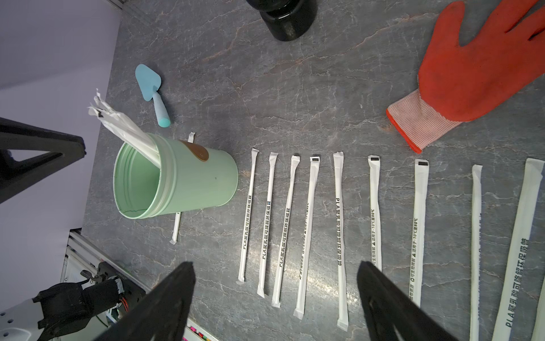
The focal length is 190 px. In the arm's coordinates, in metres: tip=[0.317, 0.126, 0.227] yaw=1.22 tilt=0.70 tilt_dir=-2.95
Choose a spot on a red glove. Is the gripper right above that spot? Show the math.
Red glove: pixel (470, 76)
Spot straight below the gripper: (331, 218)
Gap right in the picture ≈ 0.165 m
Gap up in the picture ≈ 0.165 m
Picture right, in the arm's axes = (cos(yaw), sin(yaw)) = (cos(1.22), sin(1.22)) = (0.344, 0.939)
Picture up, in the arm's axes = (-sin(yaw), cos(yaw)) = (-0.939, 0.344)
Move = gap right × picture right + gap up × picture up = 0.165 × (0.344, 0.939) + 0.165 × (-0.939, 0.344) = (-0.098, 0.212) m
Goal = tip + move = (0.317, 0.126) + (-0.098, 0.212) = (0.219, 0.338) m
Length of the move = √((-0.098)² + 0.212²) = 0.234 m
Lined up (within 0.02 m)? 0.234 ≥ 0.02, so no
